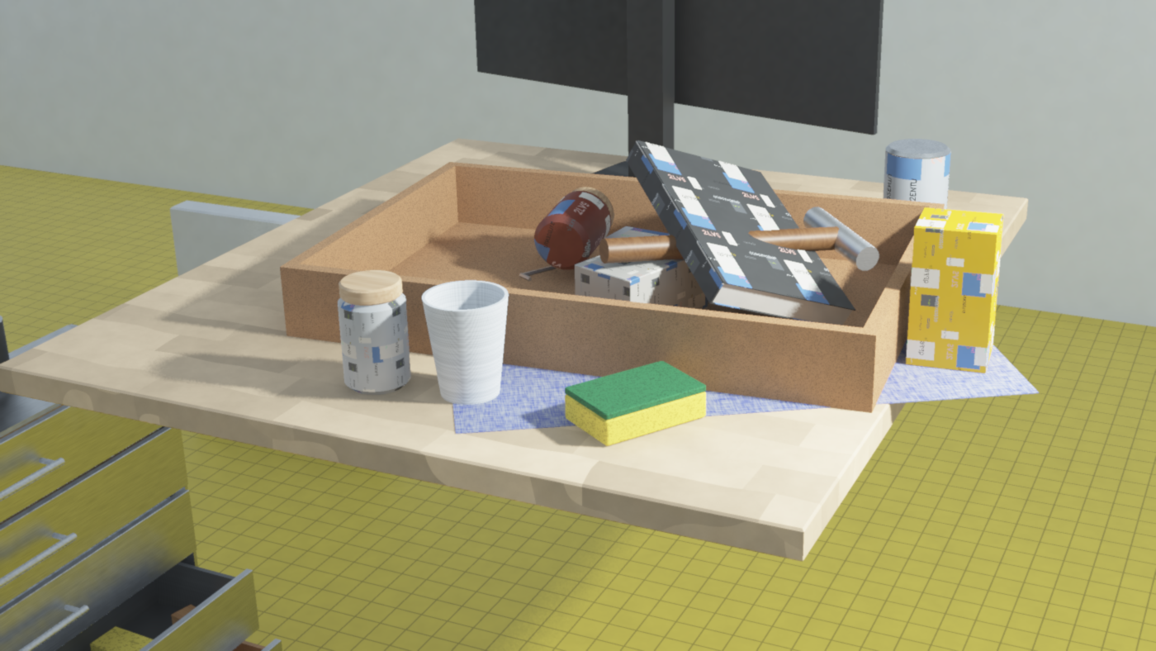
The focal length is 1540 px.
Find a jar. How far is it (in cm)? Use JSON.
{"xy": [374, 332], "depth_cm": 140.6}
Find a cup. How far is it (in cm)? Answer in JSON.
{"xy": [467, 338], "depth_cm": 137.6}
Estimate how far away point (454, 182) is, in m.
1.881
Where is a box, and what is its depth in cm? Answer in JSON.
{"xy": [954, 289], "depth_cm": 142.7}
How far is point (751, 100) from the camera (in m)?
1.871
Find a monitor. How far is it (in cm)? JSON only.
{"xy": [695, 57], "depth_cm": 190.4}
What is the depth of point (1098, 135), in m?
3.926
